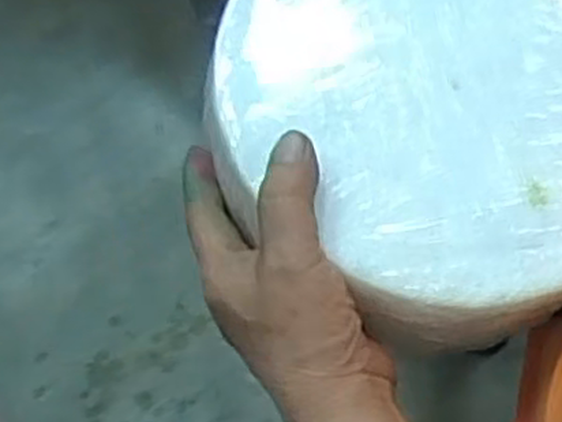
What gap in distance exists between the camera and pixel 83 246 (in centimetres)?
108.0

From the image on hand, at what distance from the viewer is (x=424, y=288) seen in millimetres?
329

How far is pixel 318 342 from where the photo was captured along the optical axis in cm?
31.4

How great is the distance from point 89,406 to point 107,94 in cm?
42.5

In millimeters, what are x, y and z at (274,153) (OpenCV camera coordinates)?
(-2, -22, 334)

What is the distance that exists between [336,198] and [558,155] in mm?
97

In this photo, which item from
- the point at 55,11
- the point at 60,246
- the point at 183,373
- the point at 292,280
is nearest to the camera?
the point at 292,280

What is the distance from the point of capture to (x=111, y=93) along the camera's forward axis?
47.16 inches

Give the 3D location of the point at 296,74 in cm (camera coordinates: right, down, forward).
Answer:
(0.7, -5.5, 35.8)

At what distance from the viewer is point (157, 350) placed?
1.002 meters

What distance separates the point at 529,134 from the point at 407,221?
6.9 centimetres

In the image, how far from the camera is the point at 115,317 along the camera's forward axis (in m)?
1.032

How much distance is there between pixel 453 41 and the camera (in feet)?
1.220

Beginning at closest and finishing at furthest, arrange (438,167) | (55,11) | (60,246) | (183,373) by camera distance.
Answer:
1. (438,167)
2. (183,373)
3. (60,246)
4. (55,11)

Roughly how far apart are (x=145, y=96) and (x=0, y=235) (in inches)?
10.26

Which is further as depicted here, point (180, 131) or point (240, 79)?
point (180, 131)

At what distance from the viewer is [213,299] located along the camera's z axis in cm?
35.3

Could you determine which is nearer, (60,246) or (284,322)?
(284,322)

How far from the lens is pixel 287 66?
35.9 centimetres

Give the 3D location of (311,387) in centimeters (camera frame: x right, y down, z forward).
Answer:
(1.1, 6.4, 31.4)

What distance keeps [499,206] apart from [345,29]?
0.327 ft

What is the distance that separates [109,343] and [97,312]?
42mm

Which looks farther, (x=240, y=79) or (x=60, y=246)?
(x=60, y=246)
